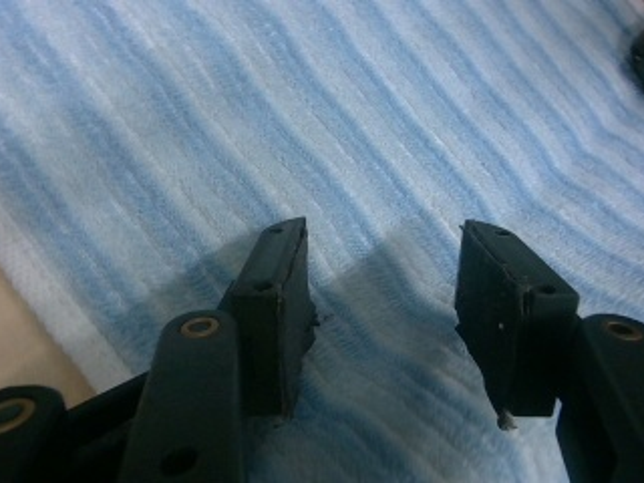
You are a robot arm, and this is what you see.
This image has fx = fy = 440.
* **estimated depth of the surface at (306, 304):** 9.2 centimetres
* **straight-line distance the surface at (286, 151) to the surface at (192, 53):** 4.4 centimetres
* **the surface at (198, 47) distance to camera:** 12.6 centimetres
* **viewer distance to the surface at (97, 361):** 9.2 centimetres
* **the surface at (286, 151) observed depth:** 10.9 centimetres
